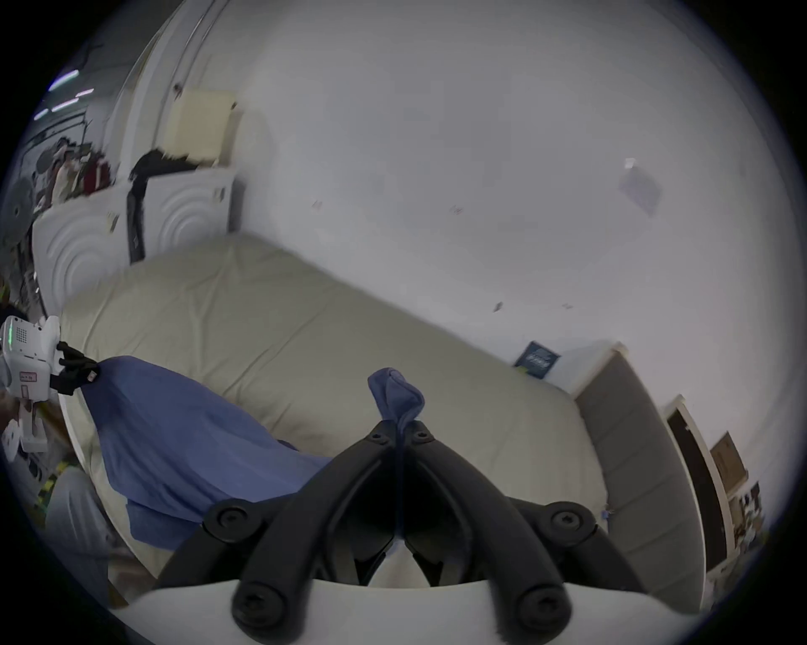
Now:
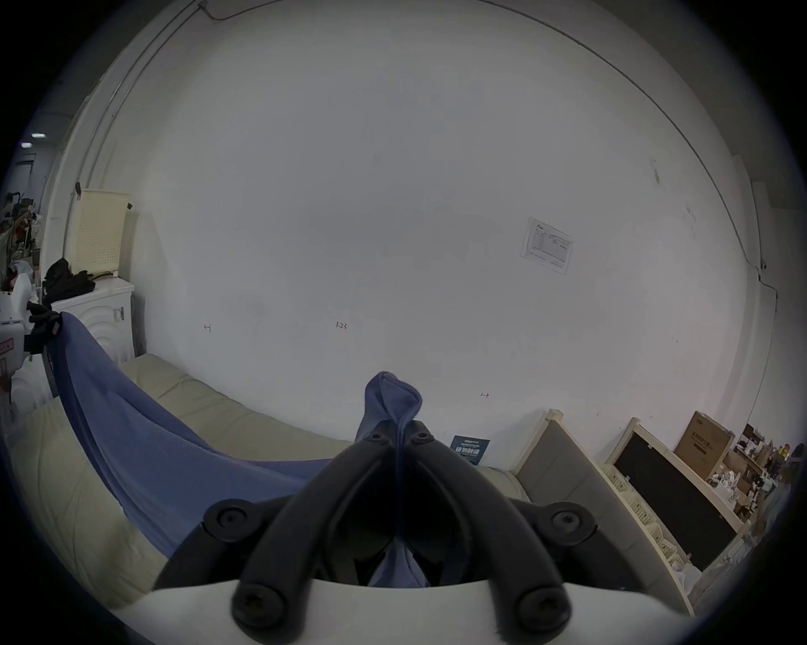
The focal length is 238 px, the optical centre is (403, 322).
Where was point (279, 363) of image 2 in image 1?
[386, 240]
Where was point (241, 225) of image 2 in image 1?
[365, 119]
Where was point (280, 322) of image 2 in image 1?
[395, 202]
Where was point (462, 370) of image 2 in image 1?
[553, 275]
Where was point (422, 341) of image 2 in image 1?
[523, 239]
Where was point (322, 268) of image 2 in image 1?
[443, 160]
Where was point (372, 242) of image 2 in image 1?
[491, 145]
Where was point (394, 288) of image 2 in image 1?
[506, 187]
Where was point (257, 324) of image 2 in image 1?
[372, 203]
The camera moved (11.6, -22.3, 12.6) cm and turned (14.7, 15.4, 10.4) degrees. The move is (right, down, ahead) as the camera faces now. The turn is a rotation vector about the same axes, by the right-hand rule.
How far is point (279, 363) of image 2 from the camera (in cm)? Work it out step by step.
In image 1: (386, 240)
Lens distortion: too large to triangulate
Depth by eye ≈ 87.1 cm
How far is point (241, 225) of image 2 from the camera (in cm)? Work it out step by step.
In image 1: (365, 119)
Lens distortion: too large to triangulate
Depth by eye ≈ 77.1 cm
